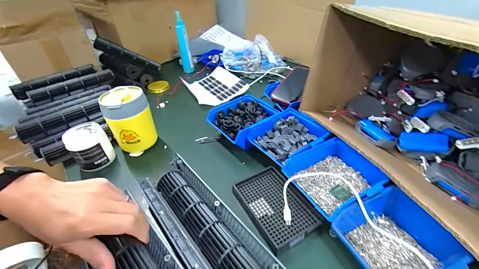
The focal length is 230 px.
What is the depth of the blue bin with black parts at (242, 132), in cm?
53.7
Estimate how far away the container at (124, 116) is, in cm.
50.4
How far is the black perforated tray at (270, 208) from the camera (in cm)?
38.5
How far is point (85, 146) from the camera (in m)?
0.453
